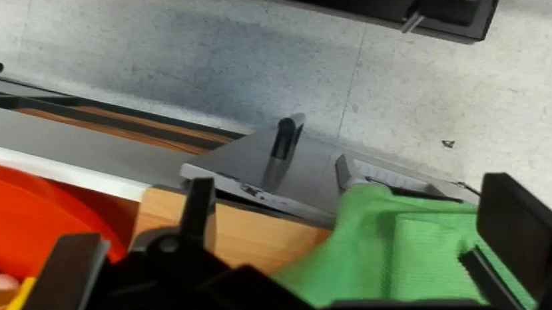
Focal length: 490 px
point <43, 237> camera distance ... 37.6 cm
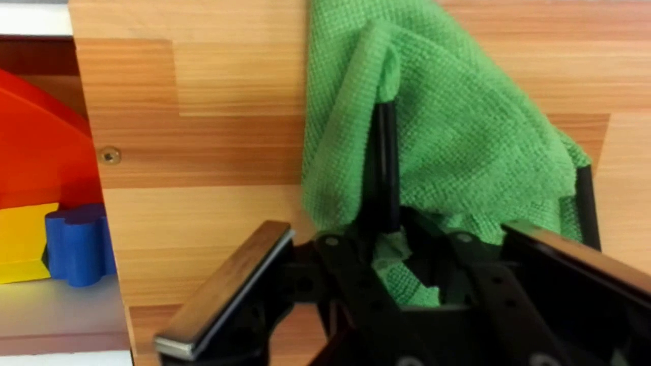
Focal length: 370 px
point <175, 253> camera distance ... 17.2 cm
